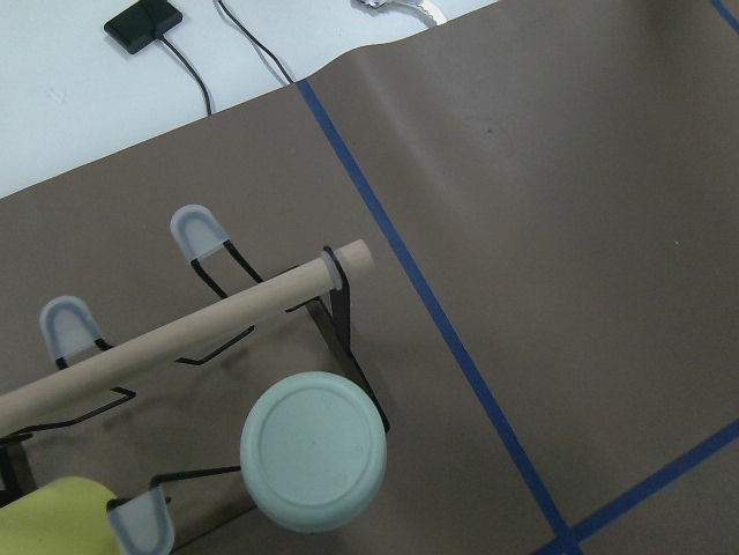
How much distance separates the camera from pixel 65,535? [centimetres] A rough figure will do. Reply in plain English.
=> The distance from the camera to pixel 65,535 is 22 cm.
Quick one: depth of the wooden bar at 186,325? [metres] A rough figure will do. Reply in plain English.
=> In camera coordinates, the wooden bar at 186,325 has a depth of 0.20 m.
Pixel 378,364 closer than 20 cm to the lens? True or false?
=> False
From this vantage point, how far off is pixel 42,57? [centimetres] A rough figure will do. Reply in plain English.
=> The range from the camera to pixel 42,57 is 58 cm.
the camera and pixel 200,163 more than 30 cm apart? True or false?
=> True
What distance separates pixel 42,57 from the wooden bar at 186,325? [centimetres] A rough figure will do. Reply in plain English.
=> As the crow flies, pixel 42,57 to the wooden bar at 186,325 is 54 cm.
